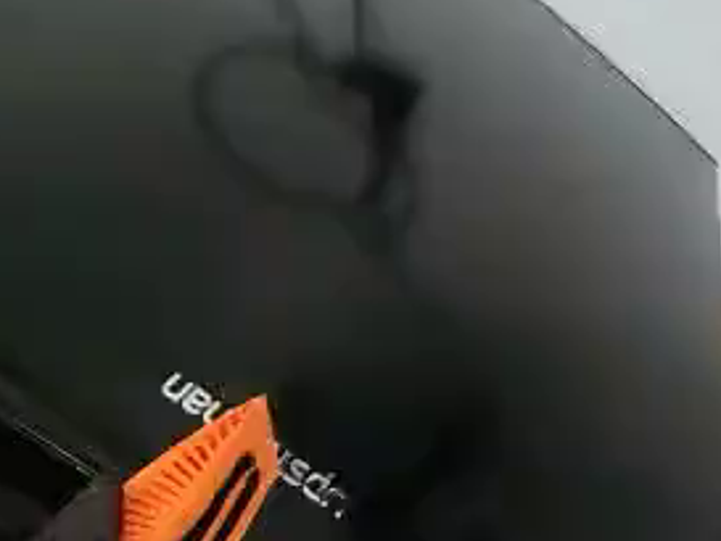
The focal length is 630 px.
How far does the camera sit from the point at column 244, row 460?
17.4 centimetres

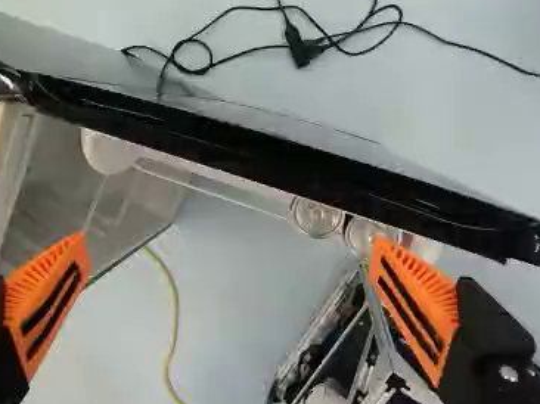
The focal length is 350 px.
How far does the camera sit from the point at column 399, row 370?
60.4 centimetres

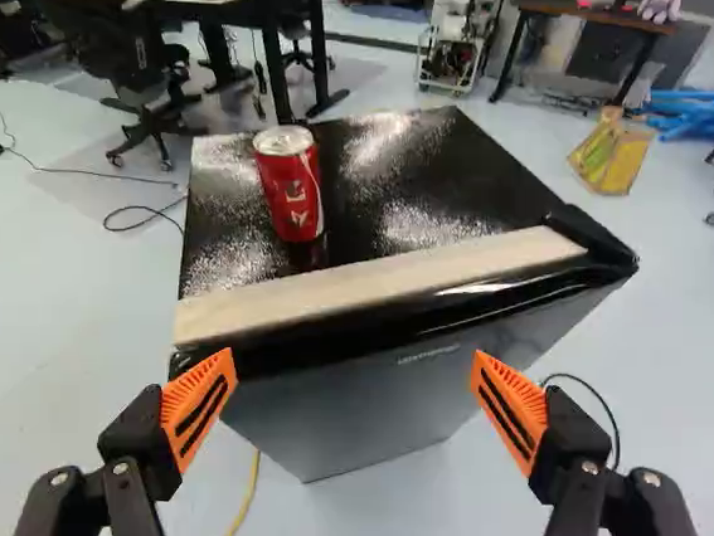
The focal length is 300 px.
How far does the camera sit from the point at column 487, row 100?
279.0 centimetres

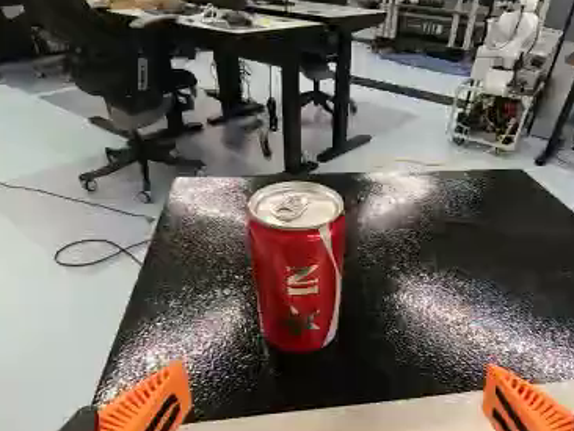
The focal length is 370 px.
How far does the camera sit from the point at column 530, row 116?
294.7 centimetres

